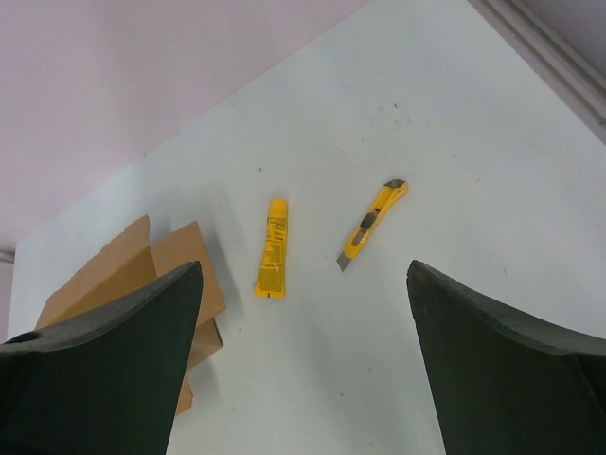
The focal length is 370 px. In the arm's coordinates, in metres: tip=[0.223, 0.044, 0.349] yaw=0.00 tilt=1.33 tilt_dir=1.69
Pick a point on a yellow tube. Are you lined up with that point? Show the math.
Yellow tube: pixel (275, 249)
Going straight down, the gripper lands at: (441, 349)
Error right in the picture ≈ -0.208 m
Error up in the picture ≈ 0.147 m
Picture right, in the arm's axes = (cos(yaw), sin(yaw)) = (cos(0.00), sin(0.00)) = (1.000, 0.000)
Picture up, in the arm's axes = (-sin(yaw), cos(yaw)) = (0.000, 1.000)
Move = error right × picture right + error up × picture up = -0.208 × (1.000, 0.000) + 0.147 × (0.000, 1.000) = (-0.208, 0.147) m
Target = tip + move = (0.223, 0.044) + (-0.208, 0.147) = (0.015, 0.191) m
Distance to move = √((-0.208)² + 0.147²) = 0.255 m
Lined up (within 0.02 m)? 0.255 ≥ 0.02, so no
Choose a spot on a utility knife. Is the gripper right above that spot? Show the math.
Utility knife: pixel (372, 223)
Going straight down, the gripper lands at: (441, 349)
Error right in the picture ≈ -0.064 m
Error up in the picture ≈ 0.166 m
Picture right, in the arm's axes = (cos(yaw), sin(yaw)) = (cos(0.00), sin(0.00)) = (1.000, 0.000)
Picture up, in the arm's axes = (-sin(yaw), cos(yaw)) = (0.000, 1.000)
Move = error right × picture right + error up × picture up = -0.064 × (1.000, 0.000) + 0.166 × (0.000, 1.000) = (-0.064, 0.166) m
Target = tip + move = (0.223, 0.044) + (-0.064, 0.166) = (0.159, 0.210) m
Distance to move = √((-0.064)² + 0.166²) = 0.178 m
Lined up (within 0.02 m)? 0.178 ≥ 0.02, so no
